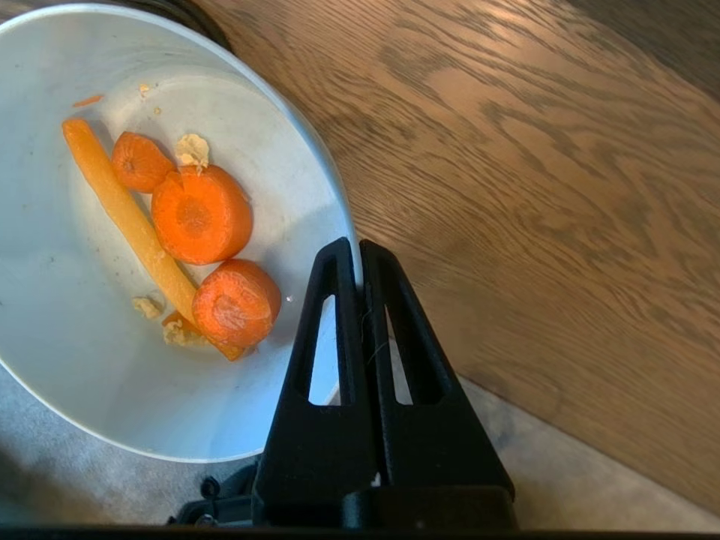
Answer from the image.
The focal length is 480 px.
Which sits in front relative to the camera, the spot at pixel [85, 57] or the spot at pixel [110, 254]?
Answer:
the spot at pixel [85, 57]
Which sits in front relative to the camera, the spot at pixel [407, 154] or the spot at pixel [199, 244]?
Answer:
the spot at pixel [199, 244]
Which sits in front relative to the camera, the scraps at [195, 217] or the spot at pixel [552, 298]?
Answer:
the scraps at [195, 217]
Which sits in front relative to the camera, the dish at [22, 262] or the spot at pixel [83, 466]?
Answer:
the dish at [22, 262]
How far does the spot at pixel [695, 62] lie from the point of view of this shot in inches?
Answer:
about 19.7 inches
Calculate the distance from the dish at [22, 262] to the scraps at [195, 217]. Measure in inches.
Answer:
about 2.3 inches
